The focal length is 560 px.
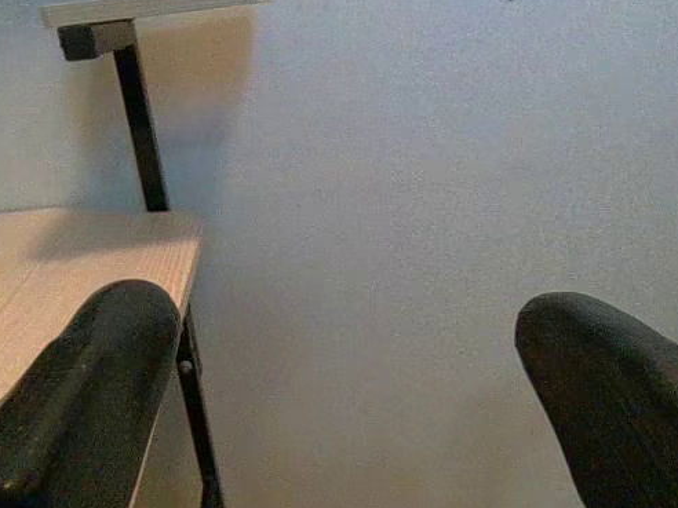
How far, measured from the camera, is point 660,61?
1.823ft

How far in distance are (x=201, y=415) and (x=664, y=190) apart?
0.557 metres

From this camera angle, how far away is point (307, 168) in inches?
22.03

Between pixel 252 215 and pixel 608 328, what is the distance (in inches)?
20.05

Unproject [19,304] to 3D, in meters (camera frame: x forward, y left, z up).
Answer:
(0.357, 0.210, -0.034)

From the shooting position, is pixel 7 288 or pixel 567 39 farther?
pixel 567 39

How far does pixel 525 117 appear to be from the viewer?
1.852 feet

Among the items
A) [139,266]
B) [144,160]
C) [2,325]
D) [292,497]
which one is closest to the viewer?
[2,325]

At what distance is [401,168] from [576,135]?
177 mm

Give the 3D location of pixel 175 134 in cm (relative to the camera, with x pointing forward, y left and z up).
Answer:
(52.7, 15.5, 11.3)

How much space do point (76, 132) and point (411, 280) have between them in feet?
1.219

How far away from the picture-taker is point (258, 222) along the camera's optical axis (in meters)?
0.578

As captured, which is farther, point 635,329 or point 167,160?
point 167,160

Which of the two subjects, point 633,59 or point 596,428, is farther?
point 633,59

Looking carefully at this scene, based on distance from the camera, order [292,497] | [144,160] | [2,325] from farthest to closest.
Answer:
[292,497] > [144,160] > [2,325]

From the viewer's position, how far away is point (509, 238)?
61.9cm

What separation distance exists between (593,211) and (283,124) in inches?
13.45

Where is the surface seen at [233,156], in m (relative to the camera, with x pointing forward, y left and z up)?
(0.544, 0.103, 0.095)

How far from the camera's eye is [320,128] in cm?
54.4

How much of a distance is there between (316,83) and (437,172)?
0.499 feet

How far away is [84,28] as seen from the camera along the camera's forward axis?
1.110 ft

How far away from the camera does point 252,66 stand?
51.0 cm

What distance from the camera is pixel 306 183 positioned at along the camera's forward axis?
1.859 feet
